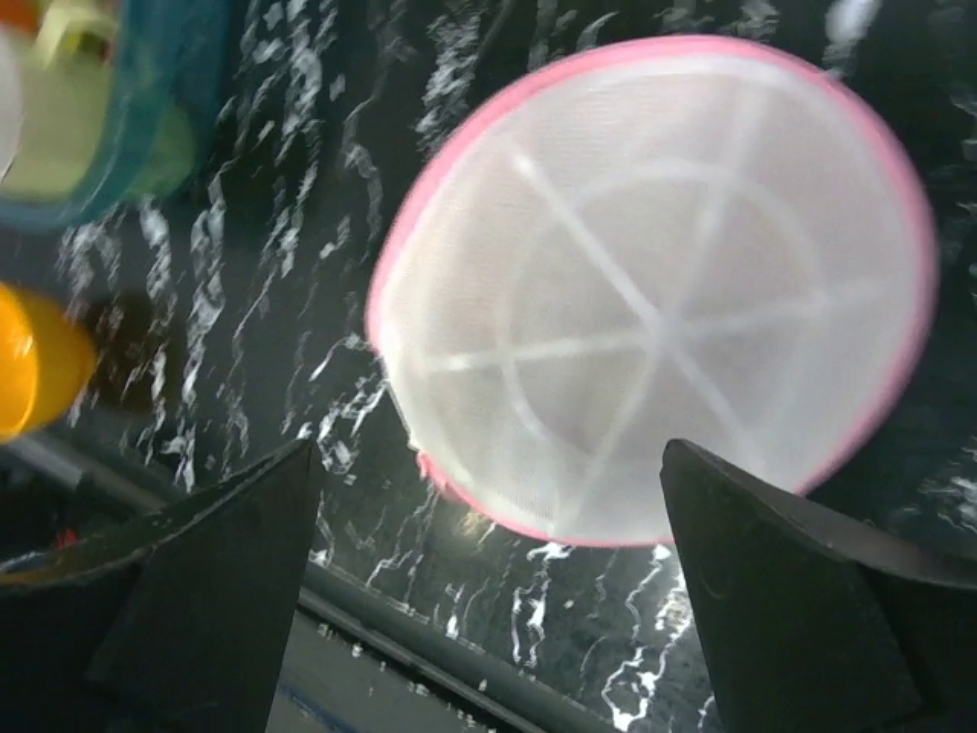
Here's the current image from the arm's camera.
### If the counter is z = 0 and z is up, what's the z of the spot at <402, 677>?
Its height is 0.0 inches.

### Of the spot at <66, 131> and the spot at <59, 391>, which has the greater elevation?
It's the spot at <66, 131>.

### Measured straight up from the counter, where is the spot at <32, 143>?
Its height is 4.3 inches.

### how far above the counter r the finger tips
The tips are 6.4 inches up.

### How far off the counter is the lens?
It's 11.6 inches up.

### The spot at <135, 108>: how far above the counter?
Its height is 3.1 inches.

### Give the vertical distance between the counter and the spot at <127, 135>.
It's 3.1 inches up.

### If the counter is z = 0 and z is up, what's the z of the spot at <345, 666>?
It's 0.0 inches up.

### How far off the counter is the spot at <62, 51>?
It's 3.8 inches up.

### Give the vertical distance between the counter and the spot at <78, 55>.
It's 3.4 inches up.

